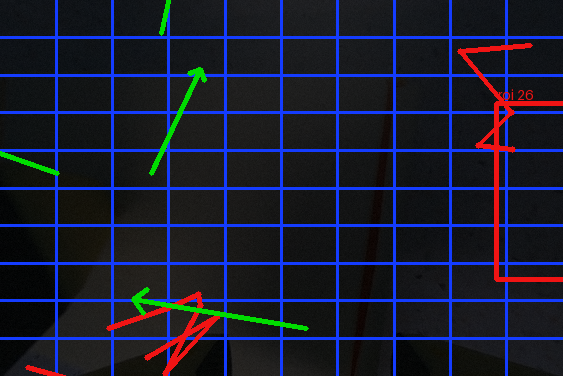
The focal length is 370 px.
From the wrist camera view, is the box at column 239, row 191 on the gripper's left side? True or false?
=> True
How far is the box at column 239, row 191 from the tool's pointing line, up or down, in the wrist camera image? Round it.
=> 1 inch up
